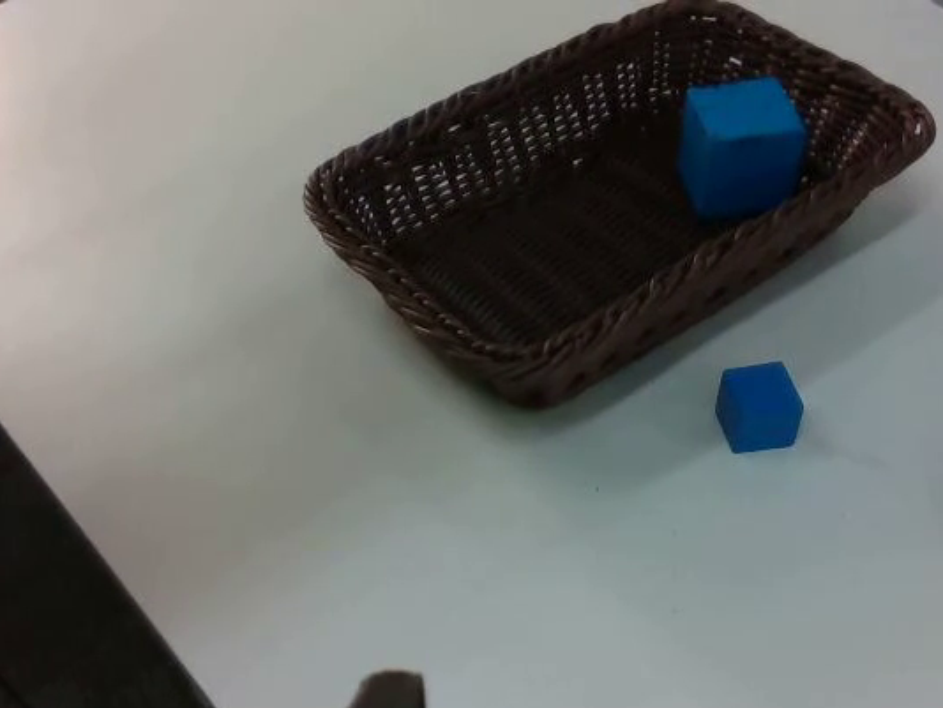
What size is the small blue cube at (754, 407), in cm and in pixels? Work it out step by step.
True span: about 4.1 cm
Opposite edges: (715, 412), (800, 402)
Apparent span = sqrt((800 - 715)^2 + (412 - 402)^2) = 86 px
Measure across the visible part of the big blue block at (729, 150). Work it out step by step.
True span: about 7.0 cm
Opposite edges: (679, 158), (806, 139)
Apparent span = sqrt((806 - 679)^2 + (158 - 139)^2) = 128 px
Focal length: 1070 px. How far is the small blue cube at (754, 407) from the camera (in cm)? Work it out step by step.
Depth = focal length * true span / apparent span = 1070 * 4.1 / 86 = 51.0 cm
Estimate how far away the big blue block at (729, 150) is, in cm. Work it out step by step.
Depth = focal length * true span / apparent span = 1070 * 7.0 / 128 = 58.5 cm
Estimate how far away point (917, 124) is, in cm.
56.4
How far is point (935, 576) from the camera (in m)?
0.46
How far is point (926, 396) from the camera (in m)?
0.53
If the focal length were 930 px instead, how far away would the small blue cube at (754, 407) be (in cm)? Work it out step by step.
Depth = focal length * true span / apparent span = 930 * 4.1 / 86 = 44.3 cm
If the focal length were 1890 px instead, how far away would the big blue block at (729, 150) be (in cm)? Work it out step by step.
Depth = focal length * true span / apparent span = 1890 * 7.0 / 128 = 103.4 cm
